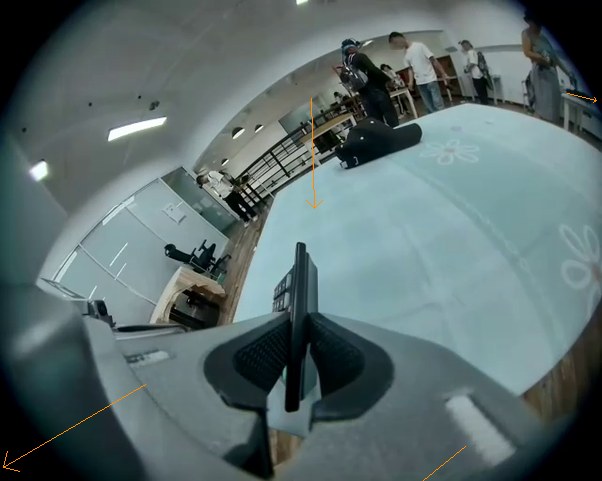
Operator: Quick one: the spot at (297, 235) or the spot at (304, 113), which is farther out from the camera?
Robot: The spot at (304, 113)
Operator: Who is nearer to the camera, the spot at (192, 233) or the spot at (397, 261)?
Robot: The spot at (397, 261)
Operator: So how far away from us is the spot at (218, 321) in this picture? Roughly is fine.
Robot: 1.8 m
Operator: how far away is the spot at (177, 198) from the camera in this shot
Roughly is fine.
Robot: 2.5 m
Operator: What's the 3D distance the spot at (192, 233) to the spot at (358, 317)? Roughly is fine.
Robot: 3.6 m
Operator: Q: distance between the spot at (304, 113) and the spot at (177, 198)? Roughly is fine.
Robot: 6.9 m
